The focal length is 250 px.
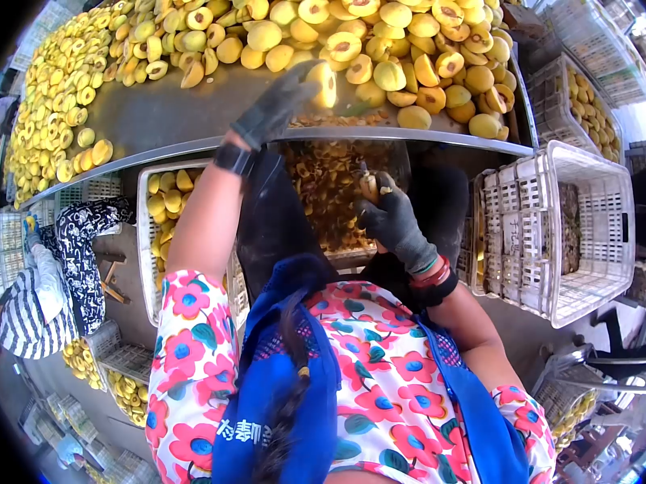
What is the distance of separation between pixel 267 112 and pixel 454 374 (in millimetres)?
379

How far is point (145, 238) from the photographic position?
659 mm

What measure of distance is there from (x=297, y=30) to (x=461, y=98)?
1.209ft

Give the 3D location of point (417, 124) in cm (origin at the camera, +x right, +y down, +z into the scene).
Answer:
(18.2, -23.0, 42.2)

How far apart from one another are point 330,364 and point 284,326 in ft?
0.224

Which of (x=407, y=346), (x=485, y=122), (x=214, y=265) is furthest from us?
(x=485, y=122)

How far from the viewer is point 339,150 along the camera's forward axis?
2.313 ft

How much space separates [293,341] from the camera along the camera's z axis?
245mm

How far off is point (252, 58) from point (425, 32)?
369 millimetres

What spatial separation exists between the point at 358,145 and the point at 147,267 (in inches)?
31.06

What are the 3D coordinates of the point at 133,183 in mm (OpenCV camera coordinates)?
(-737, -218, 736)

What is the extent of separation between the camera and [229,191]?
30.9cm

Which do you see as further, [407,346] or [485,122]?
[485,122]

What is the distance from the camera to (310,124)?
45.8cm

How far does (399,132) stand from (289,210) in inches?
9.73

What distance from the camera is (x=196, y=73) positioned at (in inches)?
16.61

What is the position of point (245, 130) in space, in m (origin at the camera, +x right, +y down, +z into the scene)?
(-0.104, -0.145, 0.293)

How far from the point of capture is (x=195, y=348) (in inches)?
7.80

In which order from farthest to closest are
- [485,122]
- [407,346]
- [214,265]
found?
[485,122] > [214,265] > [407,346]

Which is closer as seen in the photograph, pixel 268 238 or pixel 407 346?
pixel 407 346

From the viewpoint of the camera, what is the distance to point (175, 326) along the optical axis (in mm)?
209

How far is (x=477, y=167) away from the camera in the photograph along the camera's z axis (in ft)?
2.713
